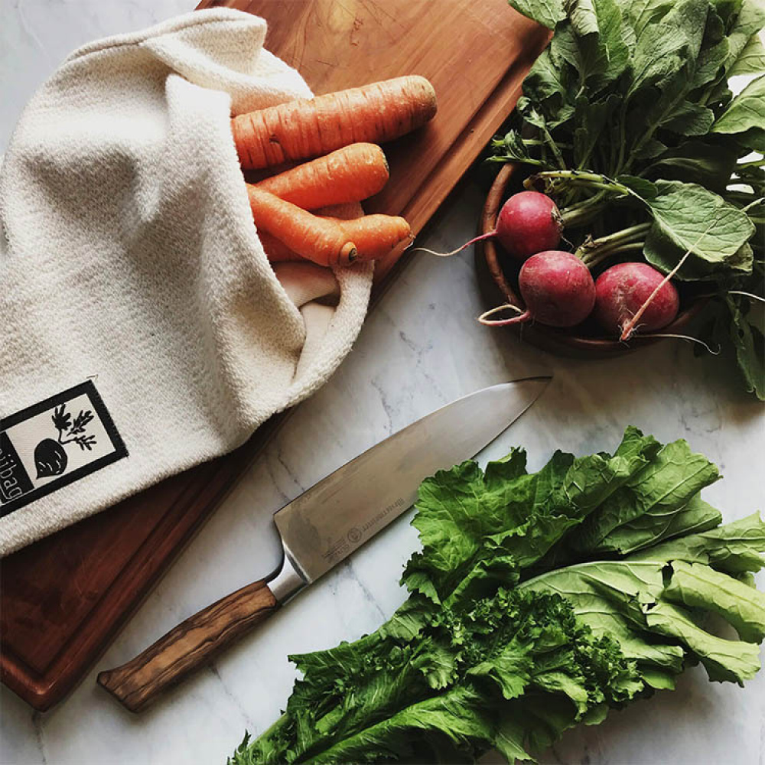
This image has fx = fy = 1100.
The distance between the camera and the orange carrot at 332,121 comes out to 65.2 centimetres.
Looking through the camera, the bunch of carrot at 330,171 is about 64.4 centimetres away.
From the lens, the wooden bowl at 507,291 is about 66.8 centimetres away.
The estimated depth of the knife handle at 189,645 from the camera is 65.4 centimetres.
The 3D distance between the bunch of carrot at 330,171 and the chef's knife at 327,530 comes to 21.6 centimetres.
